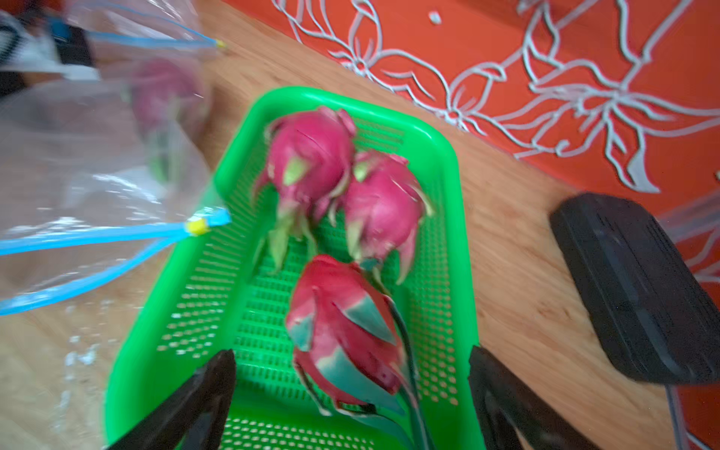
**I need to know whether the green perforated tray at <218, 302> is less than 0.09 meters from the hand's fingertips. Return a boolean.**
False

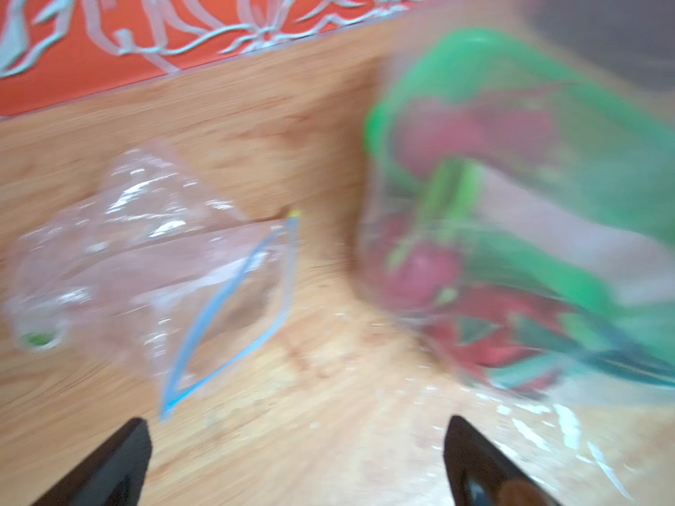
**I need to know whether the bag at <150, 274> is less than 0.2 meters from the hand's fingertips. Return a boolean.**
False

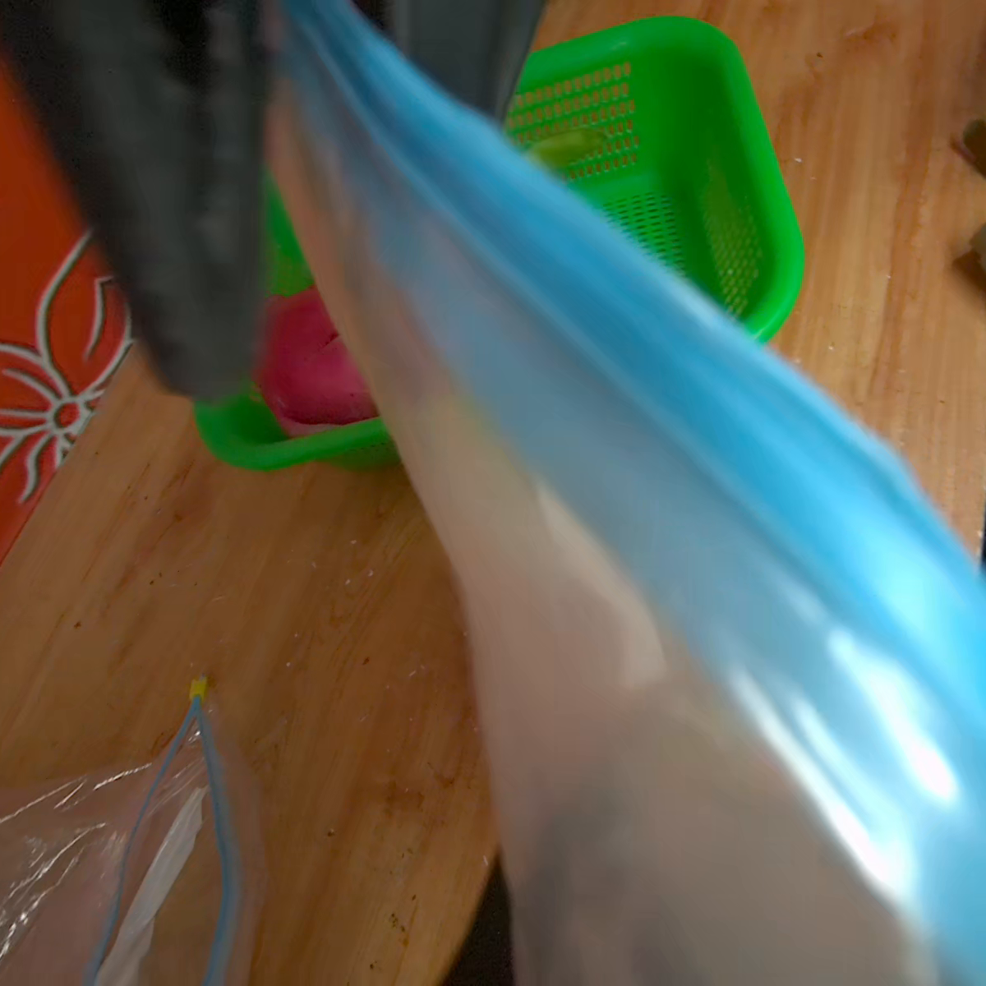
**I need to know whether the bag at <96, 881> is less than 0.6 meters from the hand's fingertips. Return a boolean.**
True

